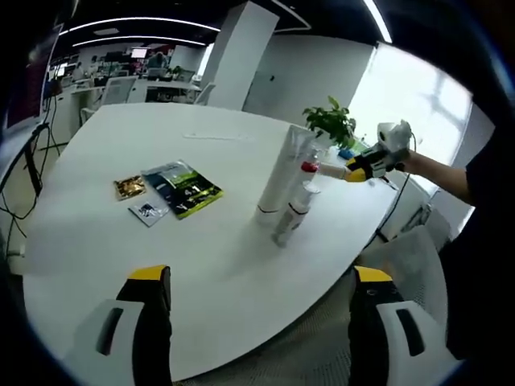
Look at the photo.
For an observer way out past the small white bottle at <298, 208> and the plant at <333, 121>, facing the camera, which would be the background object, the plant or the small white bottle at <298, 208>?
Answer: The small white bottle
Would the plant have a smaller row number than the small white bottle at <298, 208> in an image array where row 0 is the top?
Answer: Yes
